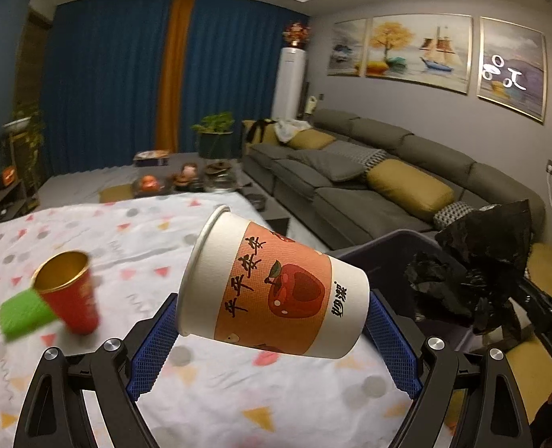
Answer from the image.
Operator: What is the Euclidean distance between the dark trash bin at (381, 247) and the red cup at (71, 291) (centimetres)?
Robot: It comes to 45.0 centimetres.
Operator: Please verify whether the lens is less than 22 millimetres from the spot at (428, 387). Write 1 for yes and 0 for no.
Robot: 0
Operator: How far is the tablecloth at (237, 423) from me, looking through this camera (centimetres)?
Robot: It's about 16.2 centimetres away.
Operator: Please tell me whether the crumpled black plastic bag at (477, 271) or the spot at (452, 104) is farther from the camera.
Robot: My answer is the spot at (452, 104).
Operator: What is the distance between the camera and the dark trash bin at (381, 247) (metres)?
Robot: That's 0.399 metres.
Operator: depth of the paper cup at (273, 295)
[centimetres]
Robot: Somewhere near 9.1 centimetres.
